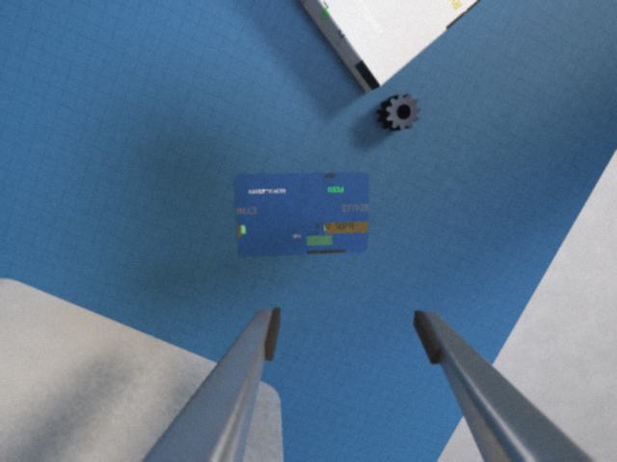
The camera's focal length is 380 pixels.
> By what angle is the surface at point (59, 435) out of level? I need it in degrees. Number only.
90
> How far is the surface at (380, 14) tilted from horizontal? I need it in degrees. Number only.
0
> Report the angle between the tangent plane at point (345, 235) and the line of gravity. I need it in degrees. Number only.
90
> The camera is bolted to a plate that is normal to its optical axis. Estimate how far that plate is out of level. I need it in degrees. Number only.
15
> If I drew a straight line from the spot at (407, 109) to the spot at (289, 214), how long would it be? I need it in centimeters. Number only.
10
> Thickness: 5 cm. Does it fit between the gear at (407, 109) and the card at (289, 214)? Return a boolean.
False
